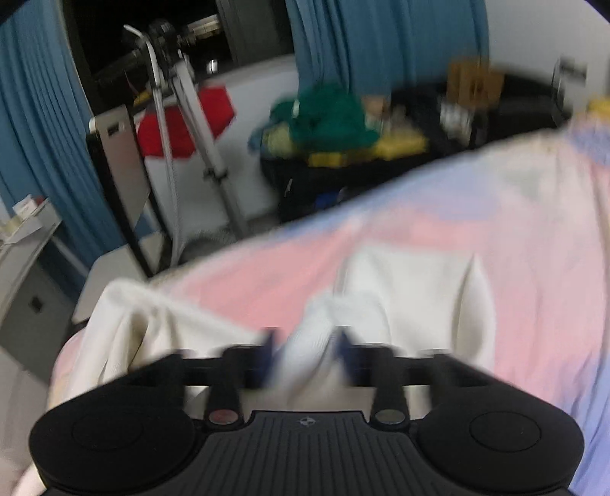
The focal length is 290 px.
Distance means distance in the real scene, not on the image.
- Please compute the straight-line distance between the spot at pixel column 267, row 23 and the spot at pixel column 352, row 245.
- The distance from the spot at pixel column 267, row 23 to the spot at pixel column 352, row 245 is 154.9 centimeters.
- The spot at pixel column 520, row 352 or the spot at pixel column 254, row 71, which one's closer?
- The nearer to the camera, of the spot at pixel column 254, row 71 and the spot at pixel column 520, row 352, is the spot at pixel column 520, row 352.
- Is the spot at pixel column 292, row 84 nearer to the point the photo was taken from than the spot at pixel column 106, row 263? True or false?
- False.
- What depth would a depth sensor at the camera report for the spot at pixel column 352, row 245?
- The range from the camera to the spot at pixel column 352, row 245 is 36.9 centimeters.
- At what distance from the camera does the spot at pixel column 267, row 23 appear?
- The camera sees the spot at pixel column 267, row 23 at a depth of 113.5 centimeters.
- the depth at the spot at pixel column 468, row 119?
- The distance between the camera and the spot at pixel column 468, row 119 comes out to 112.3 centimeters.
- Give the 3D distance separating the spot at pixel column 292, row 84 and the spot at pixel column 254, row 71.
- Straight-line distance, the spot at pixel column 292, row 84 to the spot at pixel column 254, row 71: 21.8 centimeters.
